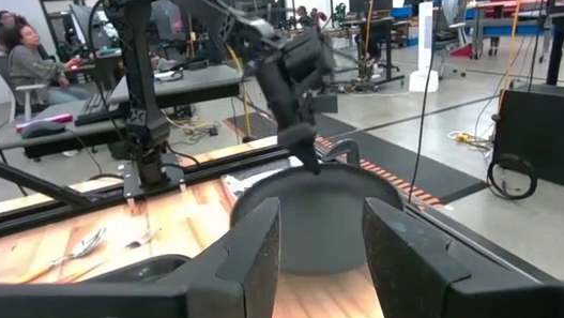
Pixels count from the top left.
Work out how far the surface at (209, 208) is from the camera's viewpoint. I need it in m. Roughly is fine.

0.7 meters.

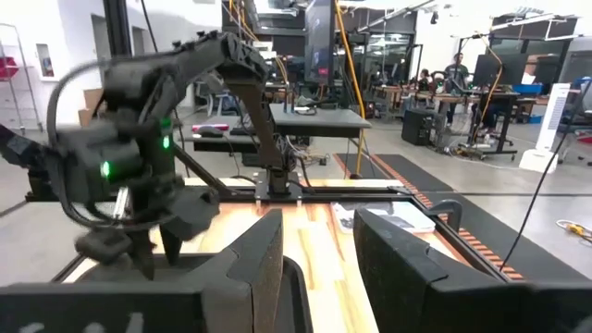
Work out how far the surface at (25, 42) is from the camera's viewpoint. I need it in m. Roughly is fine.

4.4 meters.

